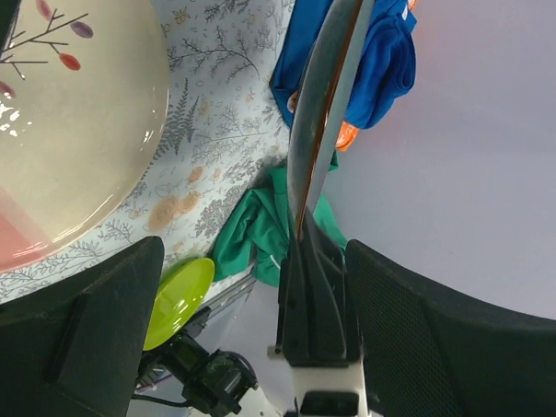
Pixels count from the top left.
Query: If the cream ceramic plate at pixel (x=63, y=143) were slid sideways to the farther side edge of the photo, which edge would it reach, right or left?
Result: right
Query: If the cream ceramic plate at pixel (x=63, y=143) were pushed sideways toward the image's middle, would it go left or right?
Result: right
